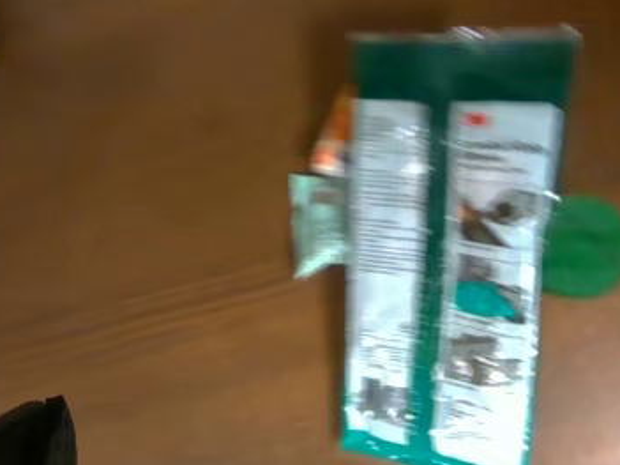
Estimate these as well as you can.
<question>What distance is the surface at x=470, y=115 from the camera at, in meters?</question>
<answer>0.36 meters</answer>
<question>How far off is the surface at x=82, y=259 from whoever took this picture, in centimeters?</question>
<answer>51 centimeters</answer>
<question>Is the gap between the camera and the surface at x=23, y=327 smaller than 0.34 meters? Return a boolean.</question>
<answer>false</answer>
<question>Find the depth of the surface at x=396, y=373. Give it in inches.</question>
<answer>16 inches</answer>
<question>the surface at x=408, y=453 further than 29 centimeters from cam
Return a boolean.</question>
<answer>true</answer>
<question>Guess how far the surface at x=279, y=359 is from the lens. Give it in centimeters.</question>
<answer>47 centimeters</answer>
